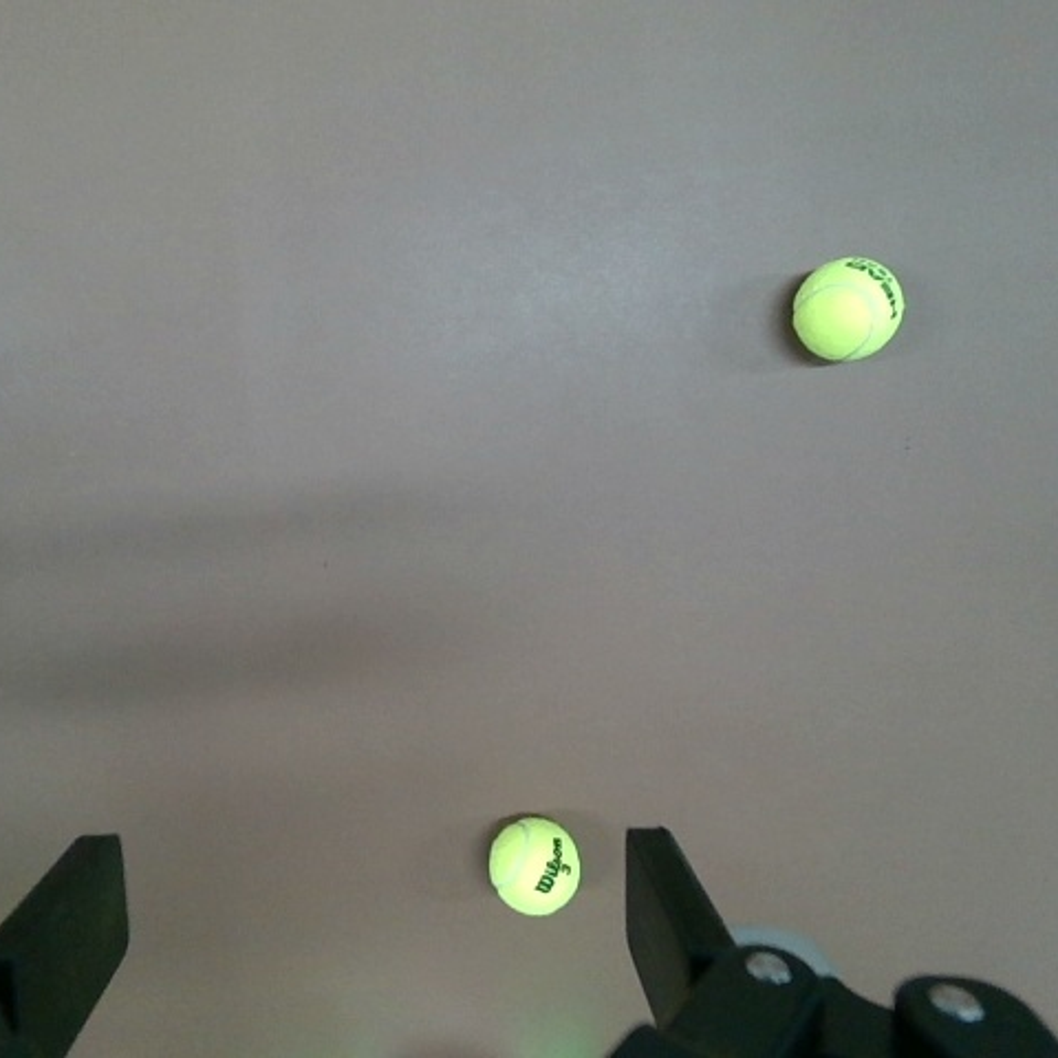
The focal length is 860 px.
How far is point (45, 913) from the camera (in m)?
0.124
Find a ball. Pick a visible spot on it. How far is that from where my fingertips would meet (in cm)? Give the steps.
Where the fingertips would meet: pixel (376, 843), depth ≈ 16.4 cm
Ball: pixel (851, 296), depth ≈ 54.3 cm
Forward = object depth - fingertip depth = 54.3 - 16.4 = 37.9 cm
Right of the fingertips ≈ 27.9 cm
Down from the fingertips ≈ -21.1 cm
Straight-line distance = √(forward² + right² + down²) = √(37.9² + 27.9² + (-21.1)²) = 51.6 cm
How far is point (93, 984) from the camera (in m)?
0.134
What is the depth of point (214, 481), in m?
0.622
